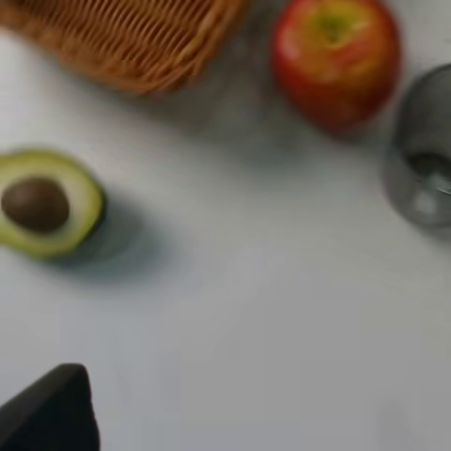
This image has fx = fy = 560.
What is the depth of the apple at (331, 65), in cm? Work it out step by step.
Actual size ~ 7.4 cm
Endpoints: (272, 65), (400, 65)
Size in pixels = 400 - 272 = 128 px
Depth = focal length * actual size / size in pixels = 560 * 7.4 / 128 = 32.4 cm
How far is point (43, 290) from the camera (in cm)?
35.5
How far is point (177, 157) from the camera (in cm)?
37.3
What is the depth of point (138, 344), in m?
0.347
